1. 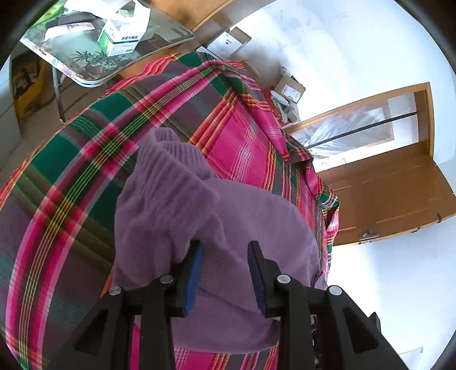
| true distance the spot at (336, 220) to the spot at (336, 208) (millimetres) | 65 |
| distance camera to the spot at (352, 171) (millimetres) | 1664 |
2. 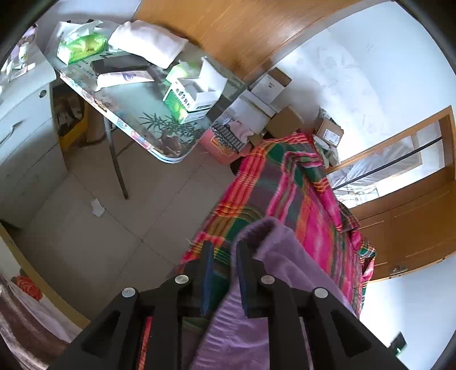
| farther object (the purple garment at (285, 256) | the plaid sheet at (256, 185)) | plaid sheet |
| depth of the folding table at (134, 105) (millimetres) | 313 |
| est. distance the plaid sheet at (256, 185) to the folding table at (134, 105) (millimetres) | 319 |
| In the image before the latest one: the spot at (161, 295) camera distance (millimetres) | 65 |
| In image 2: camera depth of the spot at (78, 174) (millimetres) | 647 |
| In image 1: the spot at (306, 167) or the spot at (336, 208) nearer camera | spot at (306, 167) |
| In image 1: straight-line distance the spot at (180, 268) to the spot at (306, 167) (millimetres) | 473 |
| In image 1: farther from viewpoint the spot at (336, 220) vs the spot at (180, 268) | spot at (336, 220) |
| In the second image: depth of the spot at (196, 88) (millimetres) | 333 |
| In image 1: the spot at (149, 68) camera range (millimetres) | 204 |
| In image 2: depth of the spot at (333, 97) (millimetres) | 961 |
